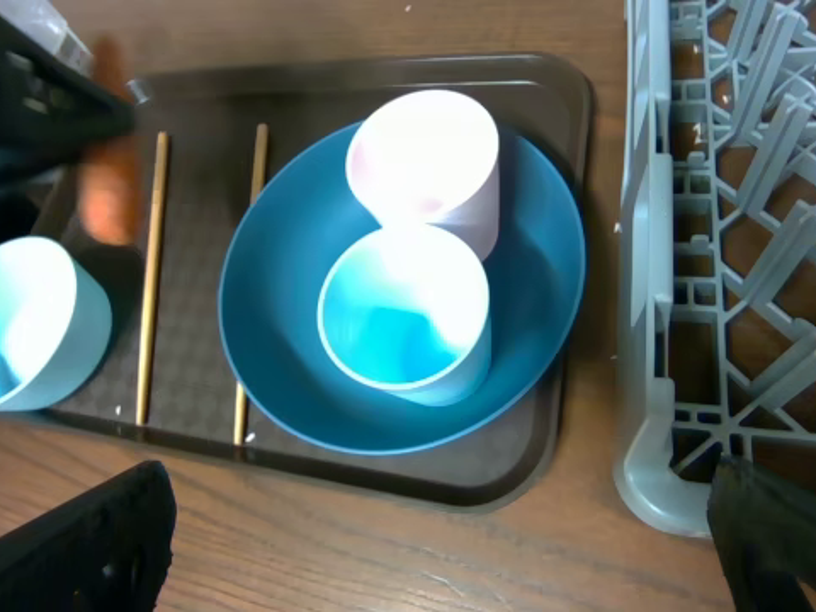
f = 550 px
[request] In the end effector's frame, what is the left/right and up/down move toward the grey lattice plastic rack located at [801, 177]?
[reply] 20.3 centimetres to the right / 0.9 centimetres up
[request] how much left or right till im lined up with the light blue cup located at [19, 323]
[reply] 29.8 centimetres to the left
[request] How far does the round blue plate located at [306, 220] sit to either side of the jaws?
[reply] 7.8 centimetres to the left
[request] Tell me how far into the scene the light blue cup located at [19, 323] sits, measured from the camera.
[reply] 39.6 centimetres
